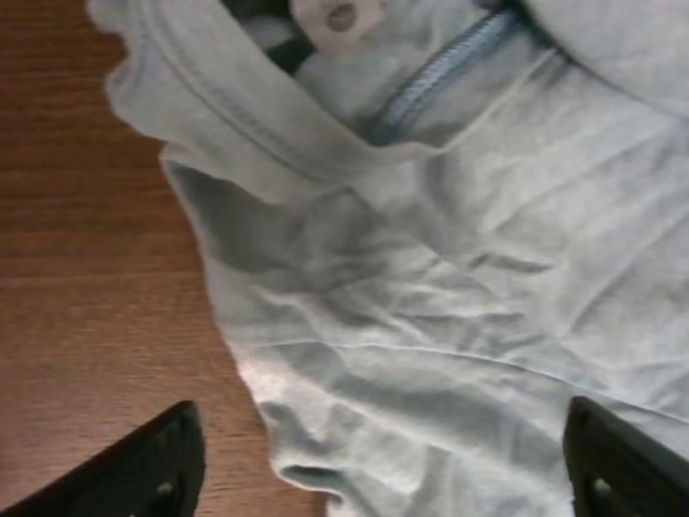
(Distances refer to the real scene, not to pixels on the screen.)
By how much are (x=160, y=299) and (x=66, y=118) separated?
0.059 meters

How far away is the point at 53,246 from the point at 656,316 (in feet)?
0.613

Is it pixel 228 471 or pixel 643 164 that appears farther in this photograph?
pixel 228 471

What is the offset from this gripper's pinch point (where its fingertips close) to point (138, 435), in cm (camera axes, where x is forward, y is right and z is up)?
(-1.5, -4.2, 0.5)

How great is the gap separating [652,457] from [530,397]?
0.082m

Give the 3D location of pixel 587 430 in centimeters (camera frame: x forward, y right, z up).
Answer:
(8.1, 4.4, -3.1)

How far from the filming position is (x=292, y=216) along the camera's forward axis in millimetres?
141

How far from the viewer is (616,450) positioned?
70 mm

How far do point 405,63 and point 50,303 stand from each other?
0.419 feet

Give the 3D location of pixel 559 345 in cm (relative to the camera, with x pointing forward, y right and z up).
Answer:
(14.0, 6.7, -2.7)

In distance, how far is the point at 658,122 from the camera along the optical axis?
12.8cm

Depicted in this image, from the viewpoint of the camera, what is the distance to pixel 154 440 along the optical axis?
79 millimetres

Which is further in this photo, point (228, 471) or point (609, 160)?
point (228, 471)

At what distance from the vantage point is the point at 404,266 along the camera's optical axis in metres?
0.141

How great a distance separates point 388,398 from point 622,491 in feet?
0.274

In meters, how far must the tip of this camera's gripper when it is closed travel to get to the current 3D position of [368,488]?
0.070

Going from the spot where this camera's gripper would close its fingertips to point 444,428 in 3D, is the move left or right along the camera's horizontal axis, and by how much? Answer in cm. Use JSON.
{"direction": "right", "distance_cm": 2.4}

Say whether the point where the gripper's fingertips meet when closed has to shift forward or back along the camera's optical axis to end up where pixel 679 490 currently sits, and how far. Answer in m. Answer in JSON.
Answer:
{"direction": "back", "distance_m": 0.039}

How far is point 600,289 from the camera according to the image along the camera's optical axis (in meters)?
0.137

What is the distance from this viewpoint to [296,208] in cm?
14.0

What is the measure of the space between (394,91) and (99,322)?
113 mm

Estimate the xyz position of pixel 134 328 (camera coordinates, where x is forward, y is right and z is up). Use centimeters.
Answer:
(15.1, -6.5, -2.2)

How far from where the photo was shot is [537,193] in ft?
0.425

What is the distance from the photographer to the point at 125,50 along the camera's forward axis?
140 mm
